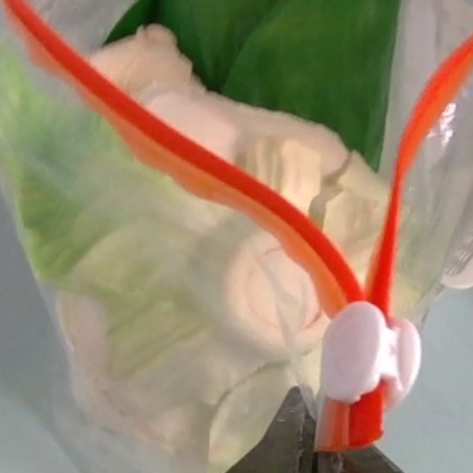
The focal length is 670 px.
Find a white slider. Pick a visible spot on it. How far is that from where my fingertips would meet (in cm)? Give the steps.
Where the fingertips would meet: pixel (318, 409), depth ≈ 14.9 cm
White slider: pixel (369, 348), depth ≈ 10.1 cm
Forward = object depth - fingertip depth = 10.1 - 14.9 = -4.8 cm
Right of the fingertips ≈ 0.8 cm
Down from the fingertips ≈ -1.5 cm
Distance = √(forward² + right² + down²) = √((-4.8)² + 0.8² + (-1.5)²) = 5.1 cm
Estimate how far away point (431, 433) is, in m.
0.382
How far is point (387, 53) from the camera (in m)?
0.193
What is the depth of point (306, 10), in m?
0.202
